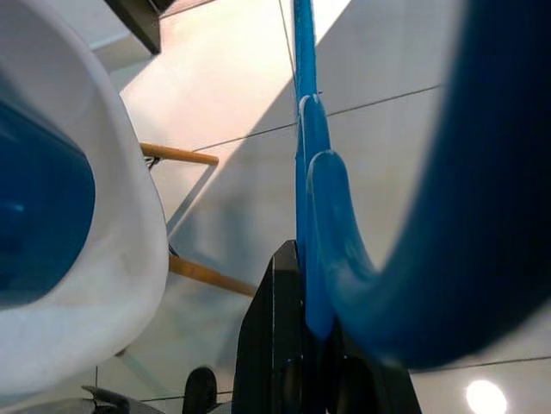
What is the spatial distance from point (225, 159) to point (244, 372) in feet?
2.580

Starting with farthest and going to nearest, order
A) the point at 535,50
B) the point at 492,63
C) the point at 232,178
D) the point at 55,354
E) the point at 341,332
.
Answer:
the point at 232,178, the point at 55,354, the point at 492,63, the point at 341,332, the point at 535,50

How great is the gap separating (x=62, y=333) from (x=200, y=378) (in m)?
0.396

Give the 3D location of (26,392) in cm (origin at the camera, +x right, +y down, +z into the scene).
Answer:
(-26.4, 20.0, 36.5)

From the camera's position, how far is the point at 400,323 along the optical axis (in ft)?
0.205

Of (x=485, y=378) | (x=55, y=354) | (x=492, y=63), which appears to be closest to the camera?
(x=492, y=63)

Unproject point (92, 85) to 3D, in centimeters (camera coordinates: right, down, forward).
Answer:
(-21.7, -13.8, 40.8)

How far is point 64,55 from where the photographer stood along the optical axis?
40.2cm

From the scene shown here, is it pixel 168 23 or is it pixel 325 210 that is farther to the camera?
pixel 168 23

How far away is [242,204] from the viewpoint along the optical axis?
31.08 inches

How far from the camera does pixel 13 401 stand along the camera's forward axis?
1.204 ft

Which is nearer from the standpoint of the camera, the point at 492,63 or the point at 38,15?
the point at 492,63

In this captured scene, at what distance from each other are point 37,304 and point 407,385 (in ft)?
1.521

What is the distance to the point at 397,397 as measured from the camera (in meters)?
0.062

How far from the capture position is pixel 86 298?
0.378m

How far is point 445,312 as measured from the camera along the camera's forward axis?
0.055 m

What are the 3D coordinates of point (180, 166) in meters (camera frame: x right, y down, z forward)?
(-0.234, -0.087, 0.845)

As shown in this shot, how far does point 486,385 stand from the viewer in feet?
1.809

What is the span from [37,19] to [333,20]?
27.46 inches

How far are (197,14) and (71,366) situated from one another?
941 millimetres

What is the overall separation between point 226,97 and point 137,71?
28.7 cm

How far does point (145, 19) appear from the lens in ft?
3.003

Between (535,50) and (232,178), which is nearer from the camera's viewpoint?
(535,50)
